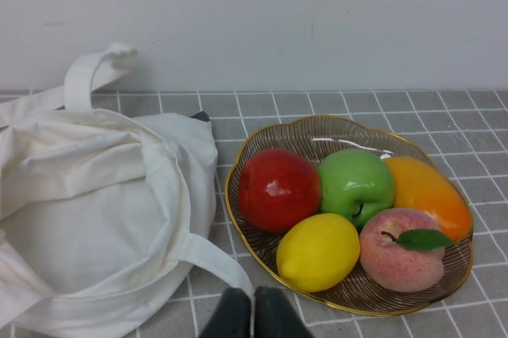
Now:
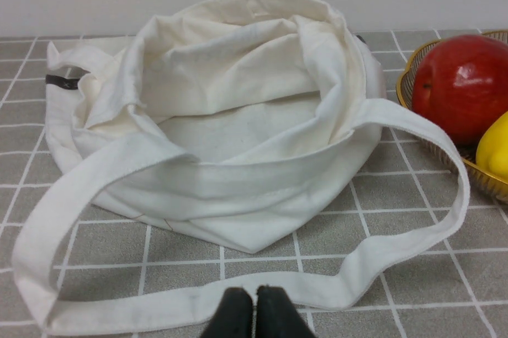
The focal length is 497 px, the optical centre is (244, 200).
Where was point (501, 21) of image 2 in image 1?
[326, 85]
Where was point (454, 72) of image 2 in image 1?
[264, 184]
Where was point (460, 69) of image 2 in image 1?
[269, 182]
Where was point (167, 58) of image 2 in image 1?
[24, 166]
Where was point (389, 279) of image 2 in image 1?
out of view
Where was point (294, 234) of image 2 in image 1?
[136, 328]
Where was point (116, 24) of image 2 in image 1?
out of view
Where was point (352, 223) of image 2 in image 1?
[184, 310]
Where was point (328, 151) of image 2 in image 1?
[157, 281]
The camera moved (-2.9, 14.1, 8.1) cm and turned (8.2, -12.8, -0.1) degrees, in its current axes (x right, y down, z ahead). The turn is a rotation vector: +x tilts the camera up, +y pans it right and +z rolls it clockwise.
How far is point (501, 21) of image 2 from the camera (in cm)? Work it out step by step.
Match in image 1: (326, 85)
Lens distortion: small
Corrected for the turn = (326, 85) rotated by (-8.2, 12.8, 0.1) degrees = (443, 154)
Shift in y = 154 − 21 = 133 px
Pixels from centre = 154 − 200 = -46 px
Depth = (focal length × move down − pixels from centre × move ahead) ÷ shift = (497 × 14.1 − (-46) × 8.1) ÷ 133 = (7007.7 − (-372.6)) ÷ 133 = 7380.3 ÷ 133 = 55.5 cm
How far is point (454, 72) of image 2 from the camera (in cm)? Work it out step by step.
Match in image 1: (264, 184)
Lens distortion: small
Corrected for the turn = (264, 184) rotated by (-8.2, 12.8, 0.1) degrees = (379, 256)
Shift in y = 256 − 72 = 184 px
Pixels from centre = 256 − 200 = 56 px
Depth = (focal length × move down − pixels from centre × move ahead) ÷ shift = (497 × 14.1 − 56 × 8.1) ÷ 184 = (7007.7 − 453.6) ÷ 184 = 6554.1 ÷ 184 = 35.6 cm
